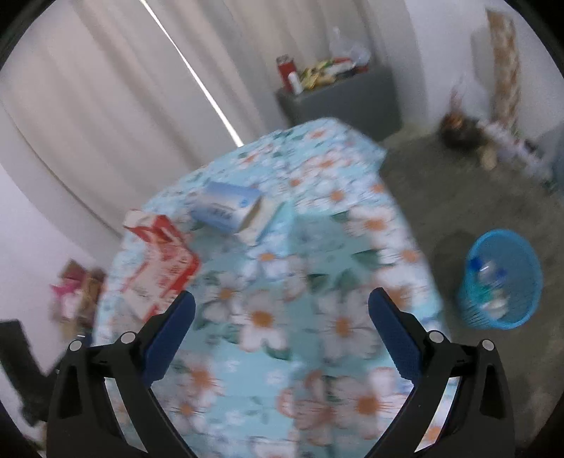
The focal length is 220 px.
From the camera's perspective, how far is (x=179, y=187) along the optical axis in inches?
19.20

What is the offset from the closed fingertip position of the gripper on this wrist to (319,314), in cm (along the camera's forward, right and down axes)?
(6.2, 3.7, 4.0)

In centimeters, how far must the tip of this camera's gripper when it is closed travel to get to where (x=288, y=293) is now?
8.6

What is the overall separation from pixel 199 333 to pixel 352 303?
17.2 cm

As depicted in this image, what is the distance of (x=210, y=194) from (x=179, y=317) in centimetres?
26.6

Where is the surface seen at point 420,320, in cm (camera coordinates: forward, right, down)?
(14.8, 12.2, 7.6)

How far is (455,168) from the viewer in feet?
2.359

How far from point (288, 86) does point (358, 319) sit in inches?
39.99

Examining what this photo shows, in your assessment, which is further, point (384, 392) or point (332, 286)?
point (332, 286)

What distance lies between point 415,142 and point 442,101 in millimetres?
323

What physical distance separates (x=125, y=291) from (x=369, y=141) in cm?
64.1

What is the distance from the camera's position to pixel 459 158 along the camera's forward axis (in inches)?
28.84

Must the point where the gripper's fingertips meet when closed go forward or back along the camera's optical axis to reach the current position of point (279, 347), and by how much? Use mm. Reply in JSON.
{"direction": "forward", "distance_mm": 51}

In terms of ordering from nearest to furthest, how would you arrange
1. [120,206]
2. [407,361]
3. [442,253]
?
1. [407,361]
2. [442,253]
3. [120,206]

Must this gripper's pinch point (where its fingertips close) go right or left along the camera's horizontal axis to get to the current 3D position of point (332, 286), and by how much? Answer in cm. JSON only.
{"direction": "right", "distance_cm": 5.1}

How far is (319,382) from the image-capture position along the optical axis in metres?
0.151

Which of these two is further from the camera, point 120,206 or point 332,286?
point 120,206

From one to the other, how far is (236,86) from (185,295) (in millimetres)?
1063

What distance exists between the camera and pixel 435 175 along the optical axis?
0.756m

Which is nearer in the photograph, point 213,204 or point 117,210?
point 213,204

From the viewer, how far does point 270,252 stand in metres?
0.252

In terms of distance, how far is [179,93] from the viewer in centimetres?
78.8

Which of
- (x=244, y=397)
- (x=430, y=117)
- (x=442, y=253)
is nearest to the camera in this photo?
(x=244, y=397)

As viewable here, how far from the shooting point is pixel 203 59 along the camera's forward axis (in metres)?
0.704

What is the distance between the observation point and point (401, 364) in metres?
0.064

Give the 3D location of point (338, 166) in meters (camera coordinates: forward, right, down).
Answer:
(0.304, 0.087, -0.098)

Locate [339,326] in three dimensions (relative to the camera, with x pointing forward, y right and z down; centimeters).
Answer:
(17.8, 5.4, 8.4)
